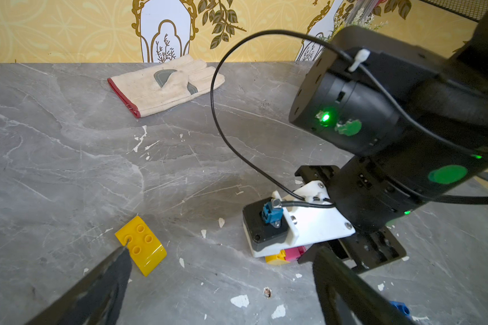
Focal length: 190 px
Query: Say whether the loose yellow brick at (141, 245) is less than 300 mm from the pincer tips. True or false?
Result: True
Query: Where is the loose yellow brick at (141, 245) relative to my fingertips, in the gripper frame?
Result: 92 mm to the left / 106 mm down / 89 mm forward
